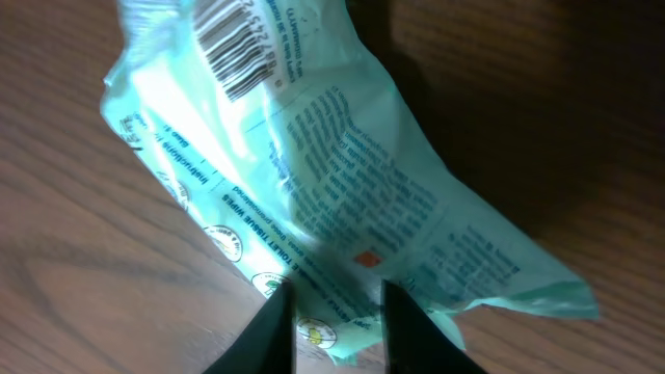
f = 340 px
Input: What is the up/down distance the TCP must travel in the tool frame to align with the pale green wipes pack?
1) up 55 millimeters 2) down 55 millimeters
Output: 1)
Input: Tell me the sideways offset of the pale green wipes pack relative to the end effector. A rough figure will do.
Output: Left 17 millimeters.
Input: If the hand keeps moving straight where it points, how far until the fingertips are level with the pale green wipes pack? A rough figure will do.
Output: 5 millimeters.
